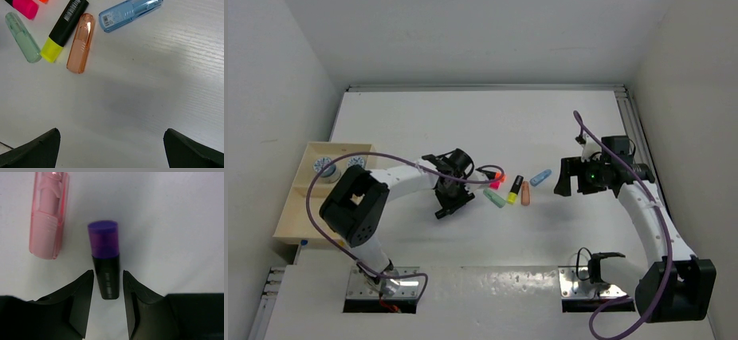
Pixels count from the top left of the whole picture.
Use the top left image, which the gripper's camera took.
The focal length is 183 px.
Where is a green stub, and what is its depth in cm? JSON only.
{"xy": [23, 37], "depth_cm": 28.4}
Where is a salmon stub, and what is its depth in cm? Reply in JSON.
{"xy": [80, 43], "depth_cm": 25.9}
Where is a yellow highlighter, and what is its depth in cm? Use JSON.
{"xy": [63, 27], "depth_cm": 25.9}
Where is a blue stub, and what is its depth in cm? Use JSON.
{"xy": [131, 11], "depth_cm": 22.7}
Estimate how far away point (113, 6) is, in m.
0.236
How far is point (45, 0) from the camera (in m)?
0.263
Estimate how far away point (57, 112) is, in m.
0.315
